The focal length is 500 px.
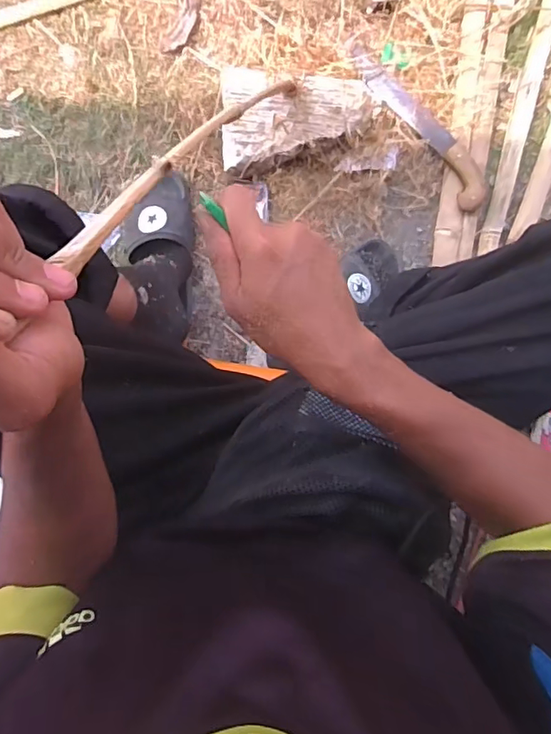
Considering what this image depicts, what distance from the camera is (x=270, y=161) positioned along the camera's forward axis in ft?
2.375

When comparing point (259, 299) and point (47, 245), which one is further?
point (47, 245)

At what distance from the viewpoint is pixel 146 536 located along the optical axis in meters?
0.401

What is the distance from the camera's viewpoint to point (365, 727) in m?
0.225

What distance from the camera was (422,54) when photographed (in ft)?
2.441

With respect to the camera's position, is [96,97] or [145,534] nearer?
[145,534]

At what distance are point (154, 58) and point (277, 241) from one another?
2.027 ft

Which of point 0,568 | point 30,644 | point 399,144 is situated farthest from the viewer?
point 399,144

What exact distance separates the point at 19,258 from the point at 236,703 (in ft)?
0.719

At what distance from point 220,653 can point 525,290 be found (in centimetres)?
38.8

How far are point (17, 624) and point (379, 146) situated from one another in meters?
0.719

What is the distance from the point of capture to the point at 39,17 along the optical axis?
75.4 cm

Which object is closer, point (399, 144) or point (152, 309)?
point (152, 309)

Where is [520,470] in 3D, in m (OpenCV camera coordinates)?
(0.165, 0.070, 0.337)

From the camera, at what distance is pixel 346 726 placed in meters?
0.225

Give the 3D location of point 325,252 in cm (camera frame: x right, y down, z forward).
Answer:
(3.2, -7.3, 31.9)

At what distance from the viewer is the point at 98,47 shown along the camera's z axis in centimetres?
75.6

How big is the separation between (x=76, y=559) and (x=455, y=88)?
80.0 cm

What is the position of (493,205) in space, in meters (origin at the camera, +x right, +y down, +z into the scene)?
(0.329, -0.245, 0.758)

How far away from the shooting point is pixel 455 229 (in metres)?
0.751

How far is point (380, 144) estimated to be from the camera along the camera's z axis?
0.736 m

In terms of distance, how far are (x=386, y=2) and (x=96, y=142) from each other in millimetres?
486

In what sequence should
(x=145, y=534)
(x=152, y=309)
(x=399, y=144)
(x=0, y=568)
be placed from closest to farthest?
1. (x=0, y=568)
2. (x=145, y=534)
3. (x=152, y=309)
4. (x=399, y=144)
